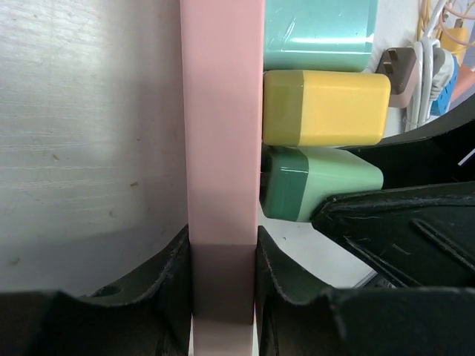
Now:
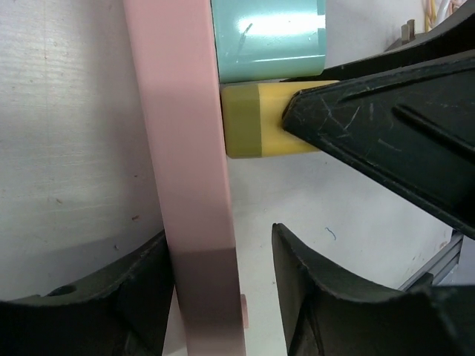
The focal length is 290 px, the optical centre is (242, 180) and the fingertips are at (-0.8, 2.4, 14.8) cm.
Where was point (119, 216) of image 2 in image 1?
[117, 181]
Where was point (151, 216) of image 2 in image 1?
[150, 184]
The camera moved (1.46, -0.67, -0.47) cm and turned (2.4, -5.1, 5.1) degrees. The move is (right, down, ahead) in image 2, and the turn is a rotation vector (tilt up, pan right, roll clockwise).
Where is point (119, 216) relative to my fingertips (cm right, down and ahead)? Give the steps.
In image 1: (117, 181)
Lens distortion: small
Without the rotation = (117, 181) rotated by (-2.4, 5.1, -5.1) degrees = (147, 203)
Parallax in x = 147 - 119 = 28 px
Pixels from centre = 147 - 242 = -95 px
Depth = (focal length × move right - pixels from centre × move ahead) / parallax = (290 × 1.46 - (-95) × (-0.47)) / 28 = (423.4 - 44.65) / 28 = 378.75 / 28 = 13.5 cm
Right of the camera = (x - centre x) × depth / focal length = (119 - 242) × 13.5 / 290 = -5.7 cm
Down from the camera = (y - centre y) × depth / focal length = (216 - 180) × 13.5 / 290 = 1.7 cm
From the fingertips = (right, down, depth) - fingertips = (-5.7, 1.7, 13.5) - (-0.8, 2.4, 14.8) = (-4.9, -0.7, -1.3) cm
Would closing now pinch that exact spot? maybe
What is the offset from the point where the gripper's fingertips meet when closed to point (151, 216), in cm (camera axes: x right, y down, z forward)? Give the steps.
In image 1: (150, 184)
Lens distortion: small
Without the rotation = (150, 184) rotated by (-2.4, 5.1, -5.1) degrees = (179, 203)
Parallax in x = 179 - 151 = 28 px
Pixels from centre = 179 - 242 = -63 px
Depth = (focal length × move right - pixels from centre × move ahead) / parallax = (290 × 1.46 - (-63) × (-0.47)) / 28 = (423.4 - 29.61) / 28 = 393.79 / 28 = 14.1 cm
Right of the camera = (x - centre x) × depth / focal length = (151 - 242) × 14.1 / 290 = -4.4 cm
Down from the camera = (y - centre y) × depth / focal length = (216 - 180) × 14.1 / 290 = 1.8 cm
From the fingertips = (right, down, depth) - fingertips = (-4.4, 1.8, 14.1) - (-0.8, 2.4, 14.8) = (-3.6, -0.6, -0.7) cm
Would closing now pinch that exact spot? maybe
